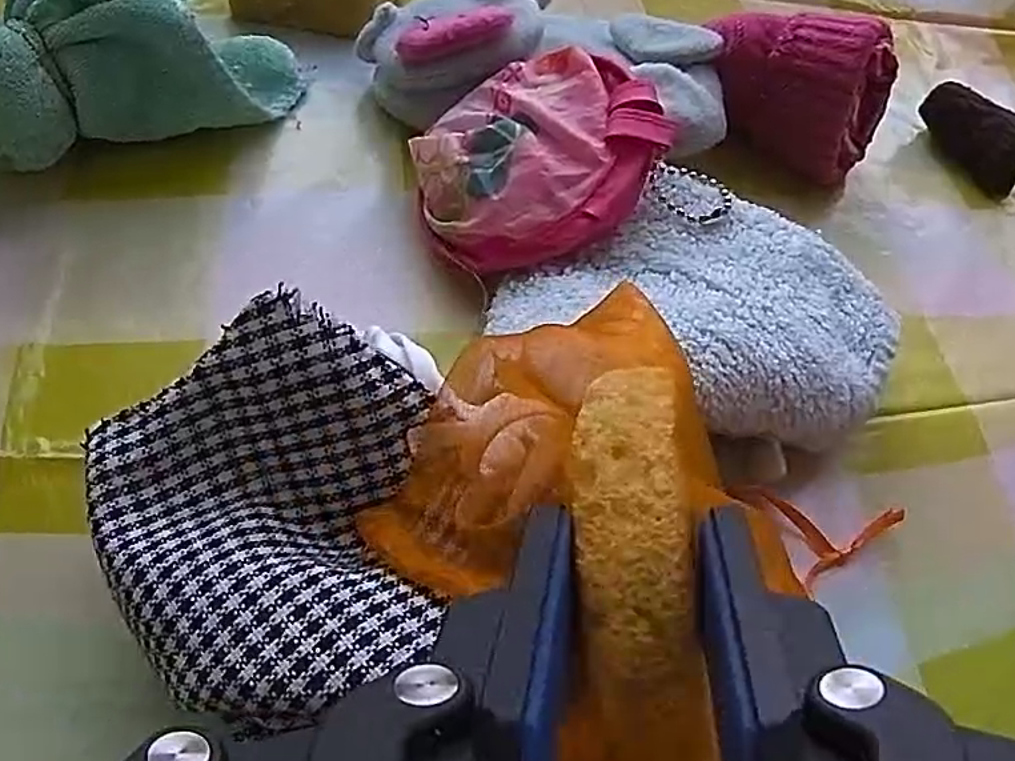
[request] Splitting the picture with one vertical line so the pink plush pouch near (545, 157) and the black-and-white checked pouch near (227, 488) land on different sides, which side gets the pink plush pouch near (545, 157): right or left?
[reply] right
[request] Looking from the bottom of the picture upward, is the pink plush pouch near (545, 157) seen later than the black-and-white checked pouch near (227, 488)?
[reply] yes
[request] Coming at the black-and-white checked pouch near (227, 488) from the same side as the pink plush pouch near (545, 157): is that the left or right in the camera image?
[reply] right
